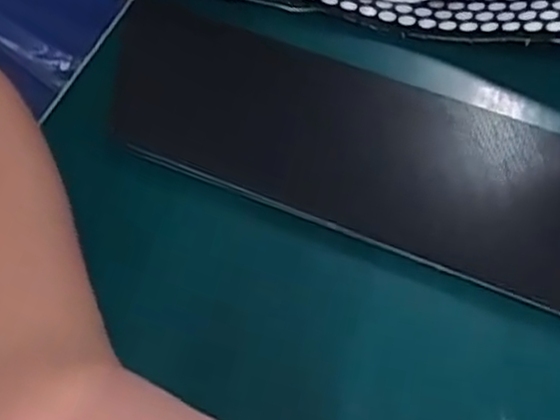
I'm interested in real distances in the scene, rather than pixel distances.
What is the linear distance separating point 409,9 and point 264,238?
0.548 feet

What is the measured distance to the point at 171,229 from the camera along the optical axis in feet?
1.141

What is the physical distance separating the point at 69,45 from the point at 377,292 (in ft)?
1.828

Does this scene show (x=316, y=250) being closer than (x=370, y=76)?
Yes

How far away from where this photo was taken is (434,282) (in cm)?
30.2

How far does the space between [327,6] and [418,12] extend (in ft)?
0.169

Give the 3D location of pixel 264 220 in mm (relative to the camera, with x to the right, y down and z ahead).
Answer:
(-7, 5, 326)

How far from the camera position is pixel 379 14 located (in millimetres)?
408

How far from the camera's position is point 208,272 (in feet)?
1.156

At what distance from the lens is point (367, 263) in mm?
312

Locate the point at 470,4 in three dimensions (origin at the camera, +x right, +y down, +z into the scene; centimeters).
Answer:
(10.7, -11.5, 39.7)

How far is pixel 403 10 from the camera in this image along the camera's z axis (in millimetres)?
406

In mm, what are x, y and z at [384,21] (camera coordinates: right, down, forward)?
(58, -106, 403)

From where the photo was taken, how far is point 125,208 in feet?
1.168

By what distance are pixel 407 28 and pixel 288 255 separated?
0.511 feet

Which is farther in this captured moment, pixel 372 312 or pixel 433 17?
pixel 433 17

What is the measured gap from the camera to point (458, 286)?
29.9 centimetres

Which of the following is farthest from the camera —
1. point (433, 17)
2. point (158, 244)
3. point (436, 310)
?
point (433, 17)

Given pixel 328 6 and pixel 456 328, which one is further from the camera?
pixel 328 6

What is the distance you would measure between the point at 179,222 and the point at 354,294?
87 mm

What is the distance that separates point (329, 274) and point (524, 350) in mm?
89

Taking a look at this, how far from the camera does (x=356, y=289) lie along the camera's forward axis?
322mm

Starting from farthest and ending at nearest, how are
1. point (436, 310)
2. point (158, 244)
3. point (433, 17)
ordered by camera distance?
point (433, 17) → point (158, 244) → point (436, 310)
